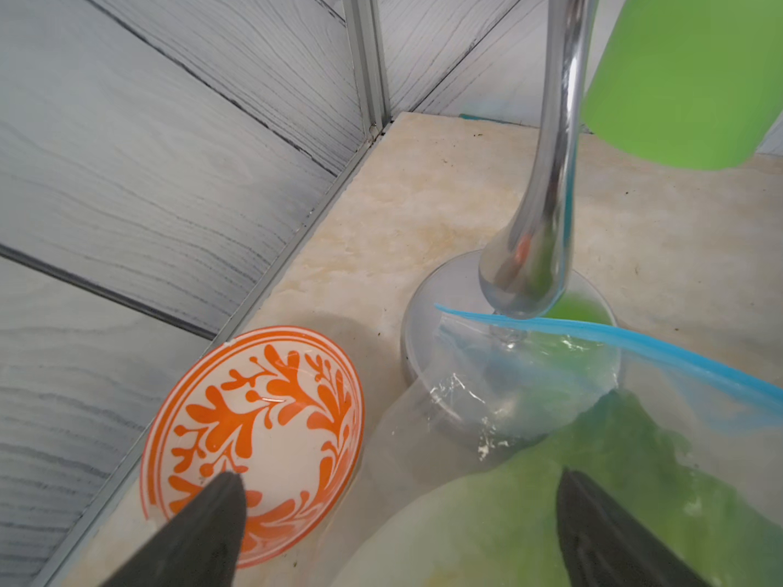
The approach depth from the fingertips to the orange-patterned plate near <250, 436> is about 9 centimetres.
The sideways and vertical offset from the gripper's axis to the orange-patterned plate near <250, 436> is 8 centimetres left and 9 centimetres down.
